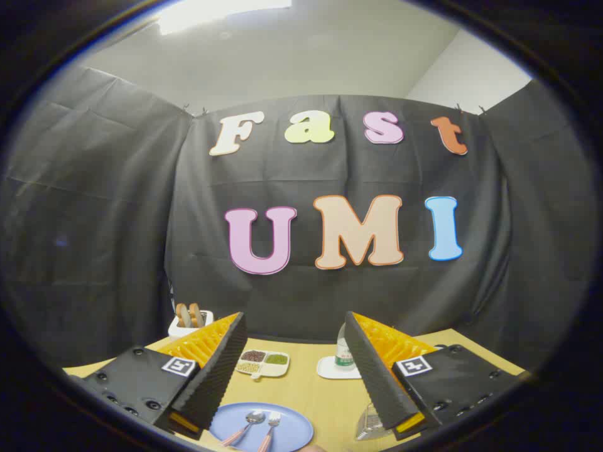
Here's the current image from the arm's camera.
Distance between the white divided dish @ [265, 363] and the white toaster @ [190, 321] please
(Unit: cm) Return JSON.
Answer: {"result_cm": 26.5}
Could you estimate how far the white toaster @ [190, 321] is from the camera? (Unit: cm) Return JSON.
Answer: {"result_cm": 46.7}
which is nearer, pixel [201, 153] or the small bottle @ [343, 351]
Return JSON.
Answer: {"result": "small bottle @ [343, 351]"}
What depth does the camera see the white divided dish @ [265, 363] at? (Unit: cm) Return JSON.
Answer: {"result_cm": 47.6}
Is pixel [469, 198] nearer the camera than pixel [283, 383] is? Return JSON.
Answer: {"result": false}
does pixel [387, 223] sit closer to the lens than pixel [187, 147] does
Return JSON.
Answer: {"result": true}
